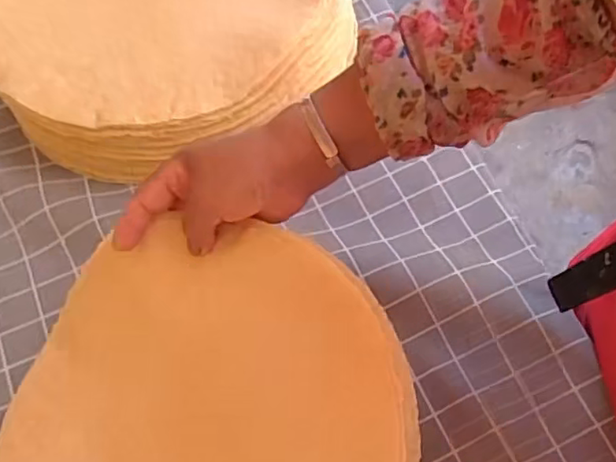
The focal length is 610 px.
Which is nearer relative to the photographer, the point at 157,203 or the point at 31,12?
the point at 157,203

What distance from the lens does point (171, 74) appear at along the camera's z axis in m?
0.638

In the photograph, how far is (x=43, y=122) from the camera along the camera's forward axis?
63.6 centimetres

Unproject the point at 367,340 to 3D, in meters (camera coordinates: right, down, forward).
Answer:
(0.040, 0.072, 0.390)

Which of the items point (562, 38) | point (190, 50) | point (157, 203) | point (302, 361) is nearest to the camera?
point (562, 38)

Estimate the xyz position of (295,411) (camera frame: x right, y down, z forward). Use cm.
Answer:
(-0.7, 12.2, 40.7)

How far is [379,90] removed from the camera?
0.374 m

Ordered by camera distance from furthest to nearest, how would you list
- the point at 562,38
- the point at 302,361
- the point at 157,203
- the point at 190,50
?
1. the point at 190,50
2. the point at 157,203
3. the point at 302,361
4. the point at 562,38

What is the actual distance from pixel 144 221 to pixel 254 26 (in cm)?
28.1

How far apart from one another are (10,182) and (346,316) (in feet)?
1.409

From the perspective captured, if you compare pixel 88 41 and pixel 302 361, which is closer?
pixel 302 361

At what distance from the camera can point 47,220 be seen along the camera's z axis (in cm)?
64.4

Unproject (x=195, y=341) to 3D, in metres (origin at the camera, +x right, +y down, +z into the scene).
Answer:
(-0.080, 0.084, 0.467)

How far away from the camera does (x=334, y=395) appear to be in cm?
39.4

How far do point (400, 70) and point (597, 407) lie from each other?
0.317m

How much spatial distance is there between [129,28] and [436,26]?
42.2 centimetres

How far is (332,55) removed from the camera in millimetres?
659

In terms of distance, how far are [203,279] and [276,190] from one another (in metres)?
0.096

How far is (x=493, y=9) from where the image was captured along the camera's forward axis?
34.6 centimetres

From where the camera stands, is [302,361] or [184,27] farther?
[184,27]

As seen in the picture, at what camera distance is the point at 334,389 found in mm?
395

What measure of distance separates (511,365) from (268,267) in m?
0.224

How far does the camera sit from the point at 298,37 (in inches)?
24.54
